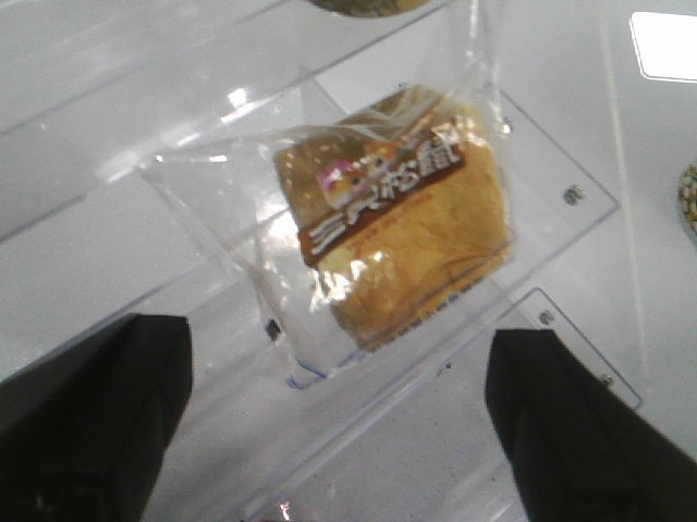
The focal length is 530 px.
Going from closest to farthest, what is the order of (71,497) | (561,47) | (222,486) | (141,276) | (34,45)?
(71,497)
(222,486)
(141,276)
(34,45)
(561,47)

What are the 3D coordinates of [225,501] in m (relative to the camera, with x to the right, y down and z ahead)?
(-0.064, 0.138, 0.279)

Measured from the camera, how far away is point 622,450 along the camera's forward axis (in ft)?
0.245

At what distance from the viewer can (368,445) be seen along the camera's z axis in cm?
29.7

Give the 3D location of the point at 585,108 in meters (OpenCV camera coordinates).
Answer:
(0.180, -0.099, 0.411)

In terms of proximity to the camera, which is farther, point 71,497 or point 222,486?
point 222,486

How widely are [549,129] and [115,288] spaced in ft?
1.051

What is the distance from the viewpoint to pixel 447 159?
18.4 centimetres

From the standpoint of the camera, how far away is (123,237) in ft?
1.120

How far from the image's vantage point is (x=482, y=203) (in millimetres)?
195

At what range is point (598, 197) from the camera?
1.238 ft

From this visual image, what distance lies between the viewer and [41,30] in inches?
16.21

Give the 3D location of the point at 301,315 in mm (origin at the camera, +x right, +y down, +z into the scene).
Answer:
(-17, 28, 191)

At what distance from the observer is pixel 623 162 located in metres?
0.391

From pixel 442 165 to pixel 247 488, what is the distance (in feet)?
0.671

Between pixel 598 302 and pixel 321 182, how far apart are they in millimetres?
246

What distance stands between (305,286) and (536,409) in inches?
4.41

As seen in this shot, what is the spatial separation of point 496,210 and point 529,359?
108mm

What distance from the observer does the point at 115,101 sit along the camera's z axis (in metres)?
0.387

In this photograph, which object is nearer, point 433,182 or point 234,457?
point 433,182

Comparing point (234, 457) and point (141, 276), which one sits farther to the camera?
point (141, 276)

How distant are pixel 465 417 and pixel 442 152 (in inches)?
7.33

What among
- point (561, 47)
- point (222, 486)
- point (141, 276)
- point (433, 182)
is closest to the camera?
point (433, 182)
